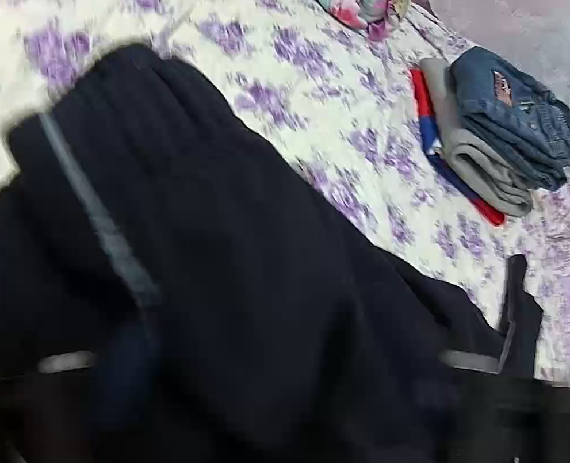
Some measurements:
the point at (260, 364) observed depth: 140 mm
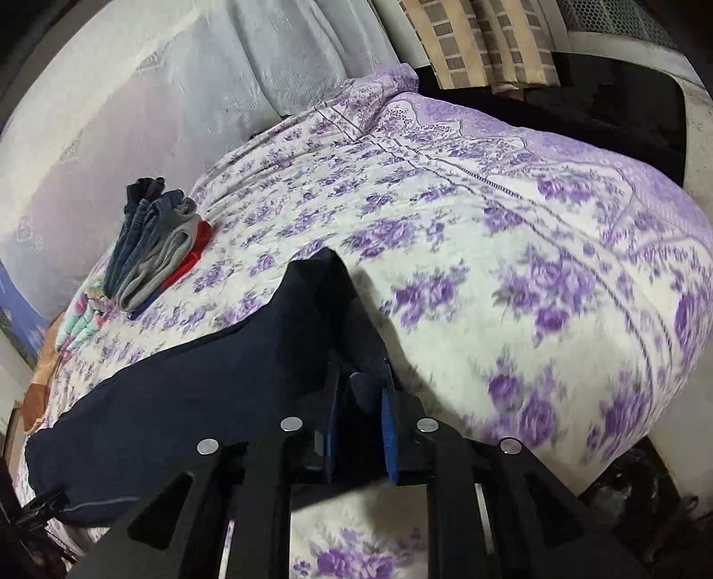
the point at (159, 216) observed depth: 378 mm
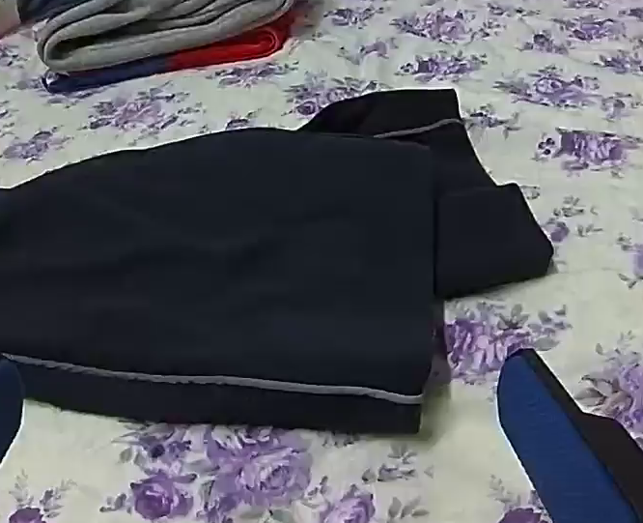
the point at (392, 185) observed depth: 281 mm
